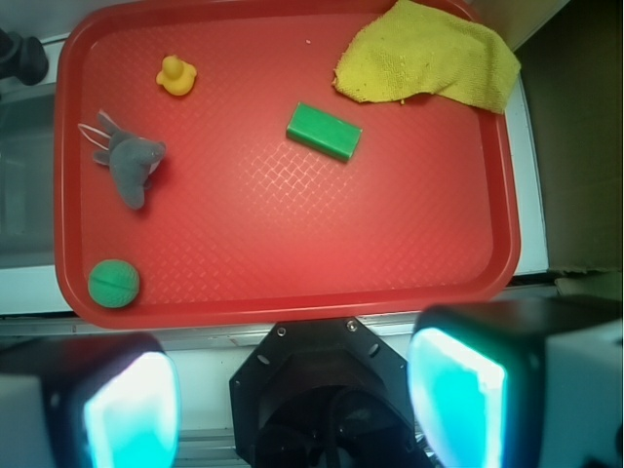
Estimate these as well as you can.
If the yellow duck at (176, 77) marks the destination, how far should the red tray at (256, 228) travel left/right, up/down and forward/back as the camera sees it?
Left by 0.070m, up by 0.132m and back by 0.008m.
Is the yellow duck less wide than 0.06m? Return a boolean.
True
